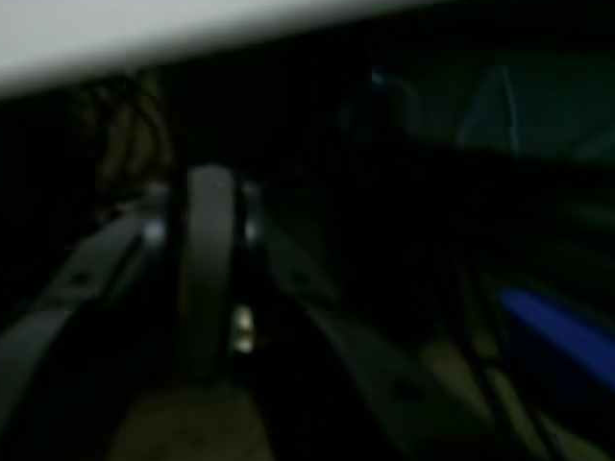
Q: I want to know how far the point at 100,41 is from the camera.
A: about 0.127 m
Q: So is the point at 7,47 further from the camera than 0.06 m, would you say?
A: yep
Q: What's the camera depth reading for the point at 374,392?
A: about 0.065 m
